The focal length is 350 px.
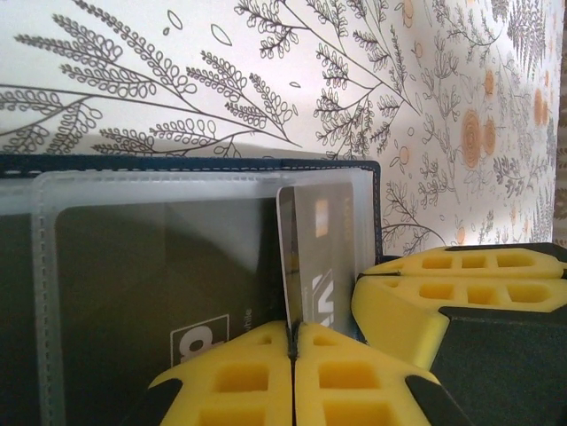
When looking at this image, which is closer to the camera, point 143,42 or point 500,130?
point 143,42

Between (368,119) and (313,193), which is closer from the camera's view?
(313,193)

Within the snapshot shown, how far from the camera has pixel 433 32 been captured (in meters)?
0.183

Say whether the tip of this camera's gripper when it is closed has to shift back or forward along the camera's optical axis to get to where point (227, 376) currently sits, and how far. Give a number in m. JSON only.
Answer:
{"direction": "back", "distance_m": 0.022}

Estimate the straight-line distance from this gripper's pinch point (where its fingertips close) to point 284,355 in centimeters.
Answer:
2.2

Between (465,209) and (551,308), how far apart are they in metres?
0.155

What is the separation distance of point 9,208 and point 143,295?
0.027 meters

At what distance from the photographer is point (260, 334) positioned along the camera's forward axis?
0.272 feet

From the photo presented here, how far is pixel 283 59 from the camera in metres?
0.108

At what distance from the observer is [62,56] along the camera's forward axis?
2.64 inches

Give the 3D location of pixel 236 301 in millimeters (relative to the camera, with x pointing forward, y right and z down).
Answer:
(85, -12, 22)

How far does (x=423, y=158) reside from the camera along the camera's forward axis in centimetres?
18.1

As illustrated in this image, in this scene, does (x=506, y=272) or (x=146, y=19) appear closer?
(x=146, y=19)

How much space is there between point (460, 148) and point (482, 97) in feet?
0.186

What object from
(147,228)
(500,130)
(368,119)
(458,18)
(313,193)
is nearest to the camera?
(147,228)

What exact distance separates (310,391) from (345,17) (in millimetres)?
127

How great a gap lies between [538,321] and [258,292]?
69 mm

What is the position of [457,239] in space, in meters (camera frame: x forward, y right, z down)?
(0.223, 0.111, 0.017)

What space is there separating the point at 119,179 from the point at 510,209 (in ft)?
1.129

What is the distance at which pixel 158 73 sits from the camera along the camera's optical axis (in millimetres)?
81

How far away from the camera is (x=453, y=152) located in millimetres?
210

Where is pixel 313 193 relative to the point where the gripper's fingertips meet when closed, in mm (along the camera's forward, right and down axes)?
(9, 6, -40)

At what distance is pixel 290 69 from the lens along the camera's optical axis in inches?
4.35

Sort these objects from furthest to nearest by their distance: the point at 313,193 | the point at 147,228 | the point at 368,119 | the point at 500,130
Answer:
the point at 500,130, the point at 368,119, the point at 313,193, the point at 147,228

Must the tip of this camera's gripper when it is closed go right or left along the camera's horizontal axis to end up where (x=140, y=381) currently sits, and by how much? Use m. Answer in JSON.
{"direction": "left", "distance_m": 0.031}

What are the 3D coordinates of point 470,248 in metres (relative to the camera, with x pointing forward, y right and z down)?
(0.130, 0.070, 0.013)

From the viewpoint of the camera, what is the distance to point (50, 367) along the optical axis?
5.9 centimetres
